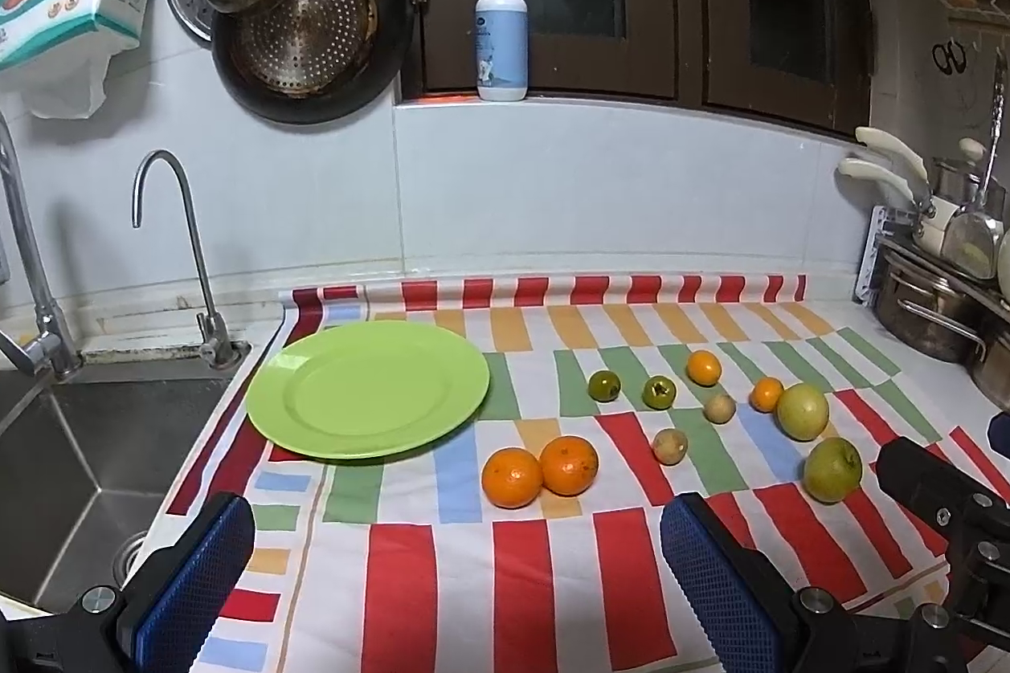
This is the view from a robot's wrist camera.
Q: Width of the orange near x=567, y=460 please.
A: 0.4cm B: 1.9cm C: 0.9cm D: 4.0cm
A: D: 4.0cm
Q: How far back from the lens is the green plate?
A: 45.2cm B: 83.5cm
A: A: 45.2cm
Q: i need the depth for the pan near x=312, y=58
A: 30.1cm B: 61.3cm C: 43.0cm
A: C: 43.0cm
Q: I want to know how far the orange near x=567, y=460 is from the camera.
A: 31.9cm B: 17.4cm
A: A: 31.9cm
